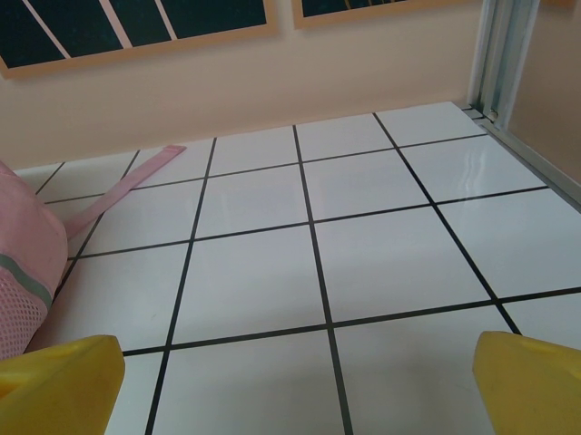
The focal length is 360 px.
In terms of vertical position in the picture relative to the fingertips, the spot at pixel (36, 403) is further down.
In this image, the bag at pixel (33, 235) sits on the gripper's left.
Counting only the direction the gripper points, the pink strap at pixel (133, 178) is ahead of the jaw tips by 12 inches.
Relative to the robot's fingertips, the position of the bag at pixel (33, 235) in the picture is higher.
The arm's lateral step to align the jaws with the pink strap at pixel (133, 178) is 7 inches to the left.
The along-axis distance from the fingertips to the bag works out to 6 inches.
